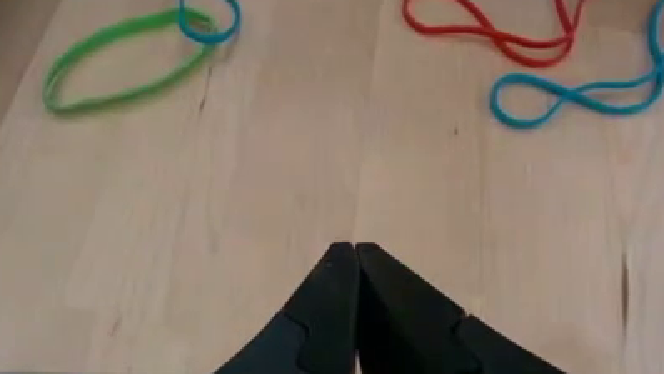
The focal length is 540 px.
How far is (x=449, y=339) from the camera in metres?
0.068

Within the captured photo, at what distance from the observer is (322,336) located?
0.221 feet

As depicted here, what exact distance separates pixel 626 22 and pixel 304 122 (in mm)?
161

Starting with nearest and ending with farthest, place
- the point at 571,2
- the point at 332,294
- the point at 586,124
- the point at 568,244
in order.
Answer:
the point at 332,294, the point at 568,244, the point at 586,124, the point at 571,2

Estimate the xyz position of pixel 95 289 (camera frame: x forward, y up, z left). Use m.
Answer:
(0.175, -0.034, 0.079)

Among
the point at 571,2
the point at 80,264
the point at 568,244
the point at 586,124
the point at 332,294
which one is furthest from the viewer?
the point at 571,2

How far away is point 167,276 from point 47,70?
0.102m

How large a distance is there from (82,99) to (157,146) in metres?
0.038

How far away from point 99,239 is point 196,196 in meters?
0.037

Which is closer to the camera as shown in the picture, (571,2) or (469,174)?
(469,174)

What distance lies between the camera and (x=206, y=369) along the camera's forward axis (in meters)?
0.169

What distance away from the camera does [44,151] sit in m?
0.195

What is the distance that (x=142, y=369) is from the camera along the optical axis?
16.6 cm

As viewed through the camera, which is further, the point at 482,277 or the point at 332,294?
the point at 482,277

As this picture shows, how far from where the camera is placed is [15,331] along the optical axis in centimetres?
16.6

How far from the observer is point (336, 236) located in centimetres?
19.4

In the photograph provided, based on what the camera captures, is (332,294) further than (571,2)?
No

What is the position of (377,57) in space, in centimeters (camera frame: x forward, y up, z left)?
(23.2, 5.5, -1.9)

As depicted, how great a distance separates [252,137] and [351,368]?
0.154 m

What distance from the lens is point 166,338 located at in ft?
0.562

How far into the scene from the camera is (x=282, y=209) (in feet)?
0.643

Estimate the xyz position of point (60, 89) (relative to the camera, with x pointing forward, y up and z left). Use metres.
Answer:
(0.207, 0.039, 0.109)
